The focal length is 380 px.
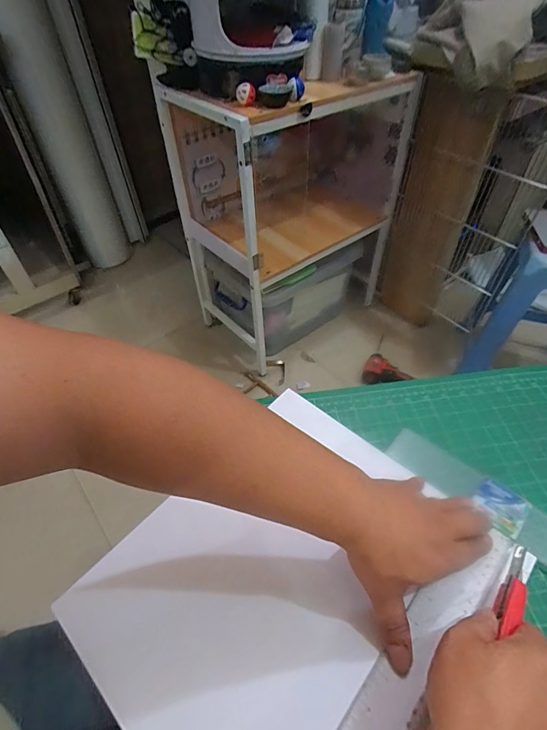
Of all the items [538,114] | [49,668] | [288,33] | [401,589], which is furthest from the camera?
[538,114]

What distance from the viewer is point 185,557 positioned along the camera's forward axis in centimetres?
38.6

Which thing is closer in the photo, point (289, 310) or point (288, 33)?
point (288, 33)

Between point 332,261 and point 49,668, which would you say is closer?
point 49,668

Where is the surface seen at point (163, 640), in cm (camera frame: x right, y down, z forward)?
(-9.8, 24.6, 34.2)

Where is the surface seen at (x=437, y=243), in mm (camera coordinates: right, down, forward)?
(479, -353, 1114)

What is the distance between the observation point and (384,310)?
1386 mm

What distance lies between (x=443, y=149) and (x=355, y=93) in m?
0.31

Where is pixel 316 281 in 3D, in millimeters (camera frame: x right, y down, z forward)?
(130, -253, 1166)

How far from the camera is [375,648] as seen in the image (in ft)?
1.08

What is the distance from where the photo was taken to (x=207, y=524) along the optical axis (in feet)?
1.33

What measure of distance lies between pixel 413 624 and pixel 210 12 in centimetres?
85.8

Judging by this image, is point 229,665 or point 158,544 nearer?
point 229,665

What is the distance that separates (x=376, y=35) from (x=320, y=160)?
0.33m

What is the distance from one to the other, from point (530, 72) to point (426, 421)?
0.81 meters

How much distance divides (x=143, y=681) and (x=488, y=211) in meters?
1.48

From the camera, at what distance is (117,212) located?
1.79 meters

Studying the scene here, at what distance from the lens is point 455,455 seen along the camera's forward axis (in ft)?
1.50

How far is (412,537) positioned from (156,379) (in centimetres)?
23.3

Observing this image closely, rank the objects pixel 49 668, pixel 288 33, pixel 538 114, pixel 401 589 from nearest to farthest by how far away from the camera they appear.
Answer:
pixel 401 589, pixel 49 668, pixel 288 33, pixel 538 114

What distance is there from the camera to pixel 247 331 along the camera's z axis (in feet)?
3.87

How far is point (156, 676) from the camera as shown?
324mm

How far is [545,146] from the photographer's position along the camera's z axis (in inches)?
45.40
